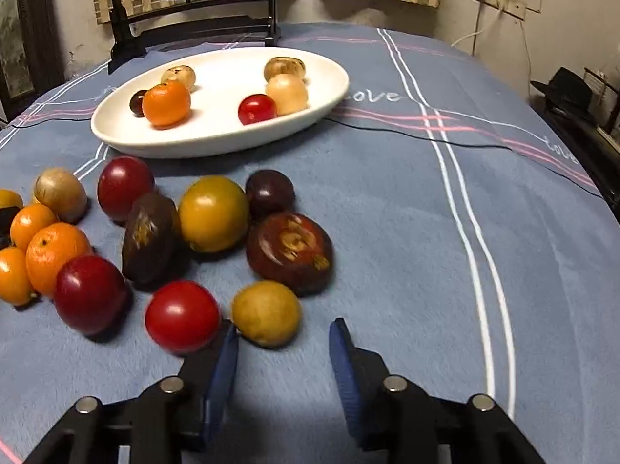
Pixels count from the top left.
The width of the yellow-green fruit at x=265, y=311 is 2.6 centimetres.
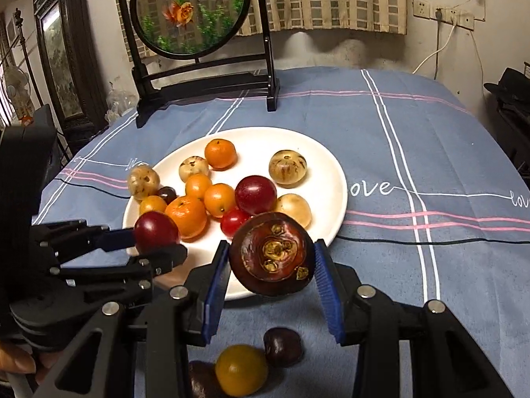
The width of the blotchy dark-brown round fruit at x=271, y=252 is 3.9 centimetres.
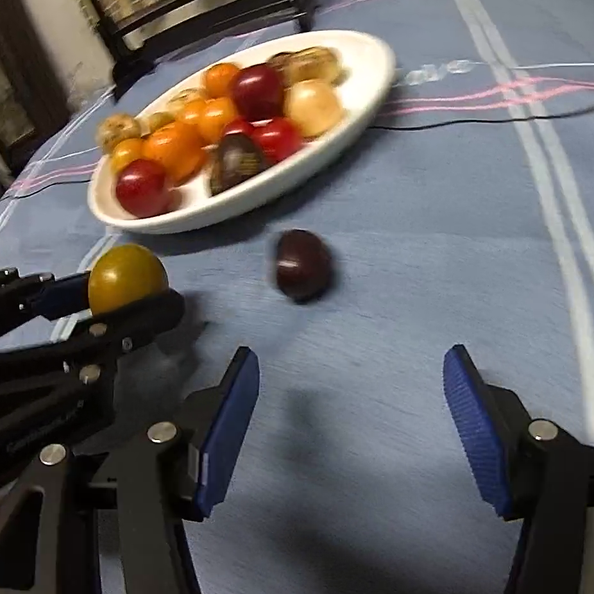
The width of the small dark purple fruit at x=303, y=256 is 2.5 centimetres.
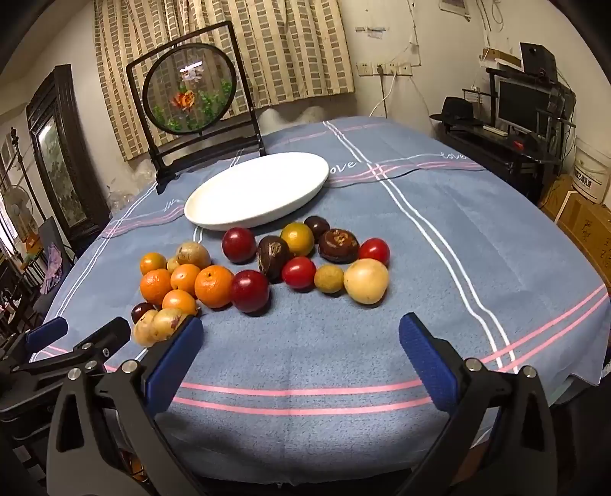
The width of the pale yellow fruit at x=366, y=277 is 3.7 centimetres.
